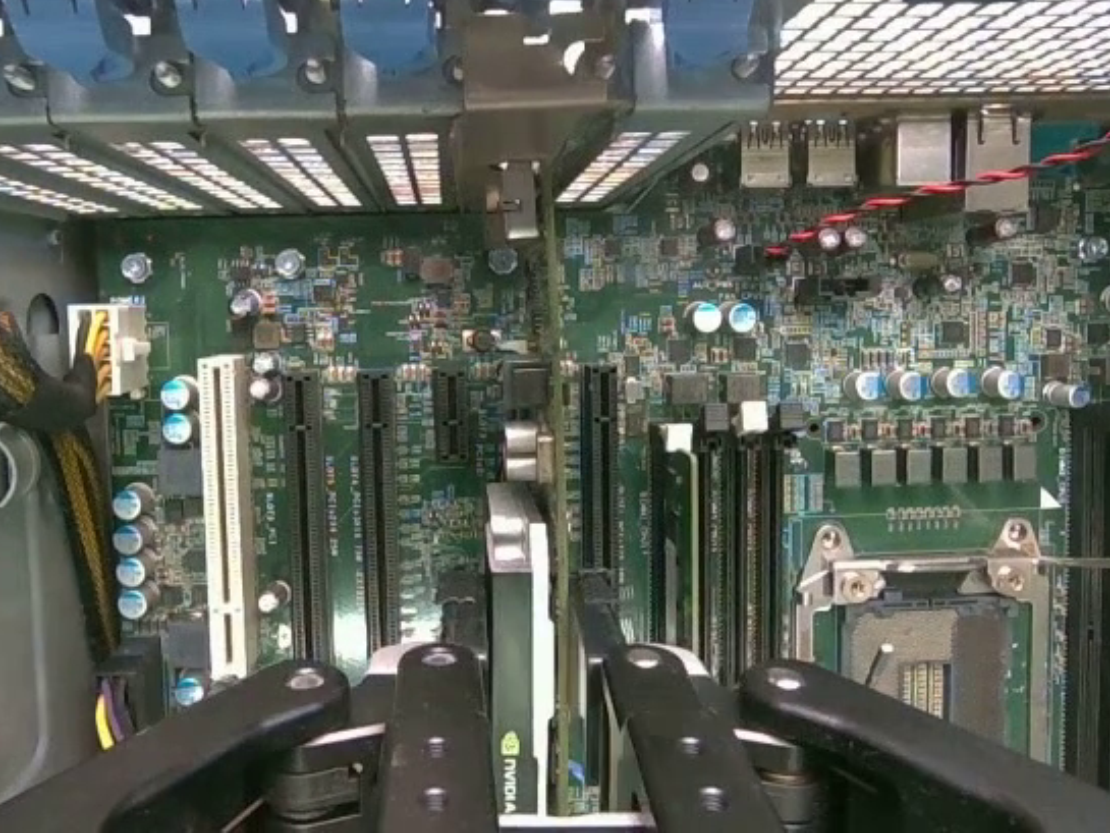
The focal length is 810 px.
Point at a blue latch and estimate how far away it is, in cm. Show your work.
Pixel: (387, 9)
Opposite edges: (341, 18), (434, 10)
Apparent span = sqrt((434 - 341)**2 + (18 - 10)**2) = 93 px
Real span ~ 1.2 cm
Distance from the camera = focal length * real span / apparent span = 810 * 1.2 / 93 = 10.5 cm
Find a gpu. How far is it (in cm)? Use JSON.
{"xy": [522, 571], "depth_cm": 14.3}
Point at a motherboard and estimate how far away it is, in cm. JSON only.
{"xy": [811, 324], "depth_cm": 22.6}
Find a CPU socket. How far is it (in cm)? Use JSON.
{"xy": [915, 618], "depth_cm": 22.9}
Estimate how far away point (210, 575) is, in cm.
21.0
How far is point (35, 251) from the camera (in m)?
0.197
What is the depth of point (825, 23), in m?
0.138
